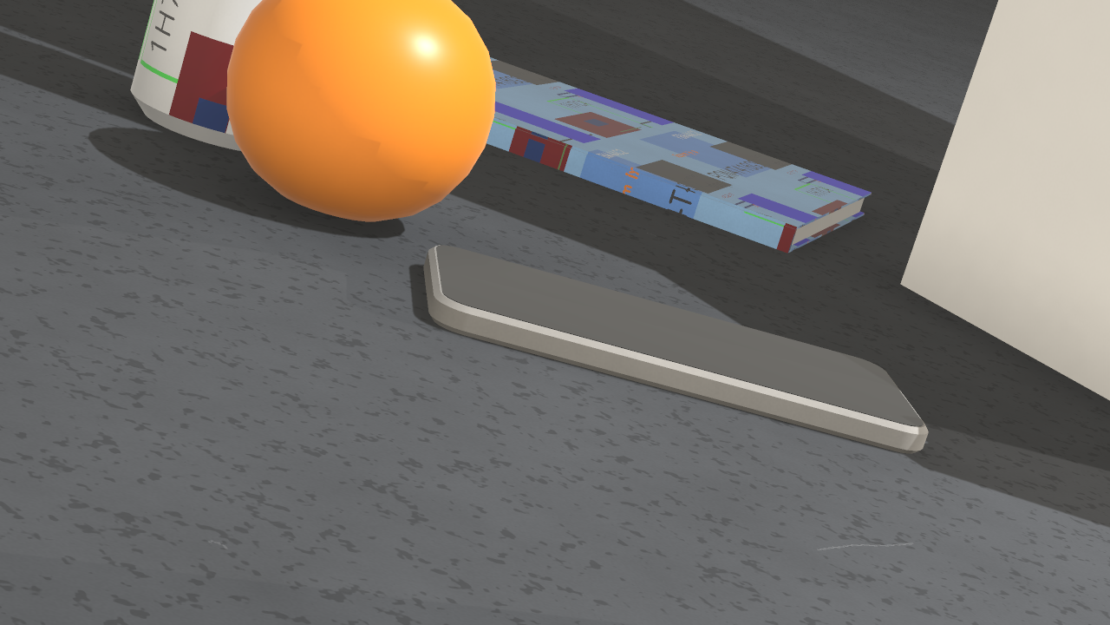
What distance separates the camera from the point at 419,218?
784 millimetres

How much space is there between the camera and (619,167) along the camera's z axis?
93.4 centimetres

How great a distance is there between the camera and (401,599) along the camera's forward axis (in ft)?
1.508

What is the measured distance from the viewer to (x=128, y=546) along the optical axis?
444 mm

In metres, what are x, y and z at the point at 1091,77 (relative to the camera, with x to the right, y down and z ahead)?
(0.190, -0.083, 0.858)

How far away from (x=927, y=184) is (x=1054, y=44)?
33.5 cm

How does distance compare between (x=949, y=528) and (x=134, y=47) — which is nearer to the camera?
(x=949, y=528)

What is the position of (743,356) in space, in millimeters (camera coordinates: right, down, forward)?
(54, 13, 698)

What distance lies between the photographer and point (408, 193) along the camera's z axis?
0.727 meters

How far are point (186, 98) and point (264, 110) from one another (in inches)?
3.16

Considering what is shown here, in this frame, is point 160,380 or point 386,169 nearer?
point 160,380

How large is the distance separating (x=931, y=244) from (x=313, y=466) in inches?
17.53

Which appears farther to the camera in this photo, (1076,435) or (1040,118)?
(1040,118)

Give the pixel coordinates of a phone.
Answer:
(669, 348)

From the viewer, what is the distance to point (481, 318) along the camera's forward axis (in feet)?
2.156

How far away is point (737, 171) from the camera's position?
100.0 centimetres

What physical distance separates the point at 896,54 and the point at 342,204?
1.154 m

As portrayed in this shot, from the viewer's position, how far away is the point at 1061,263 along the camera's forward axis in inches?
33.85
